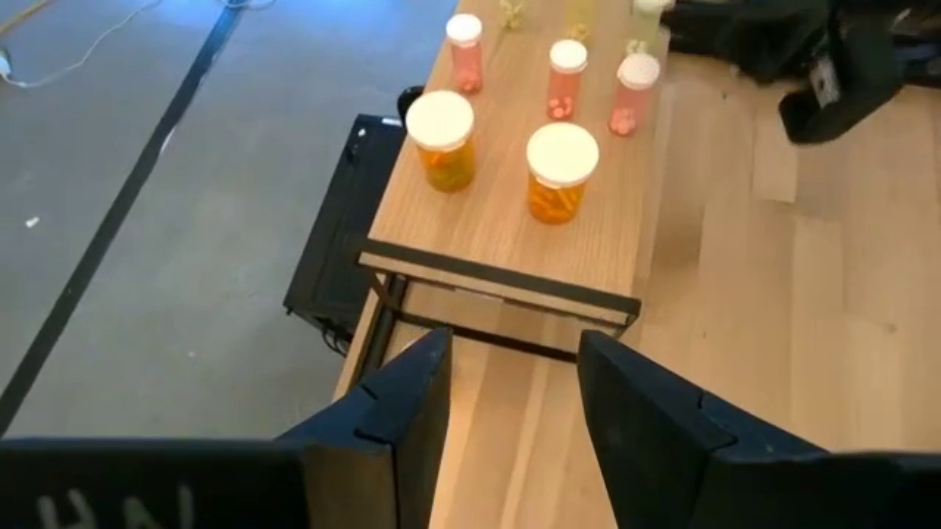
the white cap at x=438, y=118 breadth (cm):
5
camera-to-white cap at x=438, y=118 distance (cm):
33
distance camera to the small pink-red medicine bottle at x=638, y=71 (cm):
34
